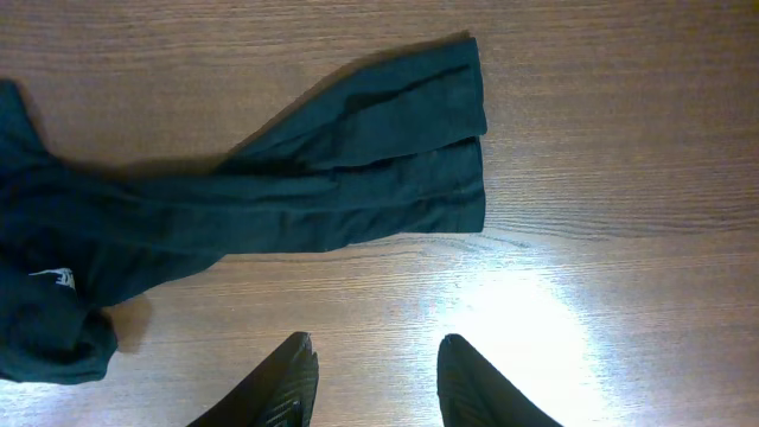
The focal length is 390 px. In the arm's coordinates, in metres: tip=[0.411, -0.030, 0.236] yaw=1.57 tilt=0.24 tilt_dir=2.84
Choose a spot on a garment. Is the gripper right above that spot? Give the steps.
Garment: pixel (362, 172)
Going straight down, the gripper lands at: (357, 200)
Error right in the picture ≈ 0.004 m
Error up in the picture ≈ 0.023 m
Picture right, in the arm's axes = (cos(yaw), sin(yaw)) = (cos(1.57), sin(1.57)) = (0.001, 1.000)
Picture up, in the arm's axes = (-sin(yaw), cos(yaw)) = (-1.000, 0.001)
Move = error right × picture right + error up × picture up = 0.004 × (0.001, 1.000) + 0.023 × (-1.000, 0.001) = (-0.023, 0.004) m
Goal = tip + move = (0.411, -0.030) + (-0.023, 0.004) = (0.388, -0.026) m
Distance to move = √((-0.023)² + 0.004²) = 0.023 m
Lined up (within 0.02 m)? 0.023 ≥ 0.02, so no
